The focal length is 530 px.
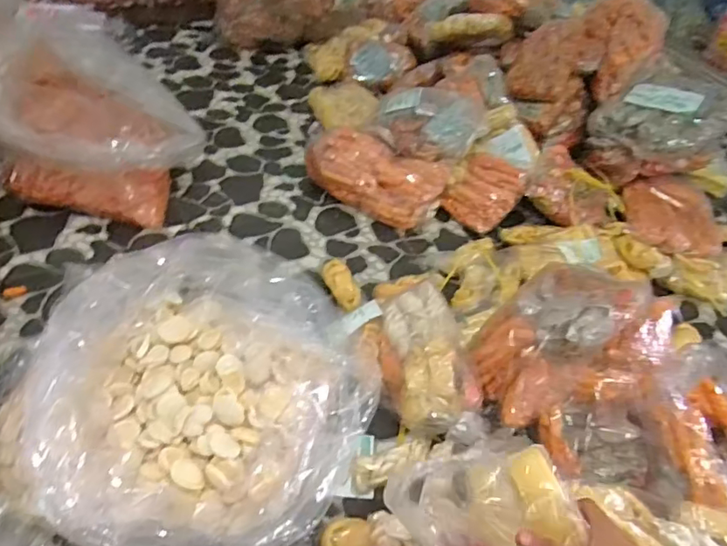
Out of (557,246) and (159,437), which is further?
(557,246)

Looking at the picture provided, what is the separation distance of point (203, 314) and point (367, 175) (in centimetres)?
49.2

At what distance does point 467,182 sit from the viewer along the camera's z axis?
3.591 feet

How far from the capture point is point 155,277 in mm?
661

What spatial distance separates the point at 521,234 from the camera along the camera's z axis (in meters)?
1.067

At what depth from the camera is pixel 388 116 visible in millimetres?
1134

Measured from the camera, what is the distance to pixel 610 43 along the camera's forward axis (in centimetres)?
114.4

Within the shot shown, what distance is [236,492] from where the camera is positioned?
58.5 centimetres

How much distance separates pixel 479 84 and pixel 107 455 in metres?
1.013

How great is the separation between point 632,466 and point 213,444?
55.3 centimetres

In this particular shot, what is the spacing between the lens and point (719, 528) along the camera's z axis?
0.604 m

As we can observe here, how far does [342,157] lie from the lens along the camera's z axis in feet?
3.546

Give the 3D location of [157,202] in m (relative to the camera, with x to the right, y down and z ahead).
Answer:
(-0.395, -0.135, 1.025)

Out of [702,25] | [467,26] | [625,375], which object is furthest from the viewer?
[702,25]

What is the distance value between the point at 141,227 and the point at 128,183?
86 mm

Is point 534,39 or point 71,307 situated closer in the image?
point 71,307

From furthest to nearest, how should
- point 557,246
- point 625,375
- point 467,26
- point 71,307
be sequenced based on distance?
point 467,26
point 557,246
point 625,375
point 71,307

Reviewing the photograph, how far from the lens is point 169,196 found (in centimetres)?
108.4

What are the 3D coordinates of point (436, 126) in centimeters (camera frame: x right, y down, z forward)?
(15.0, -30.1, 109.9)

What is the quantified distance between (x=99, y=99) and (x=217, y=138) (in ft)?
0.953

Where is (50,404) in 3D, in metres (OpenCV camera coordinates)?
(-0.274, 0.115, 0.467)

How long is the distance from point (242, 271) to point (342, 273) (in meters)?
0.175

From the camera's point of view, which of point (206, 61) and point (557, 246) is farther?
point (206, 61)
